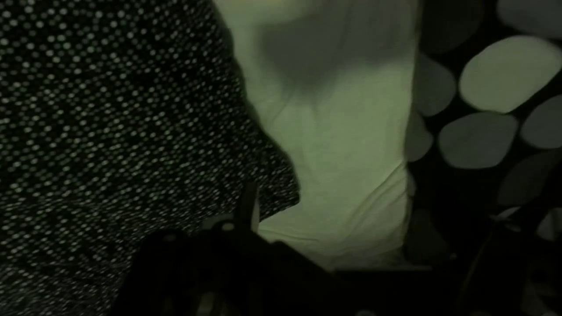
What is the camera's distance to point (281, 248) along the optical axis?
0.096m

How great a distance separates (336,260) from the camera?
1.661 ft
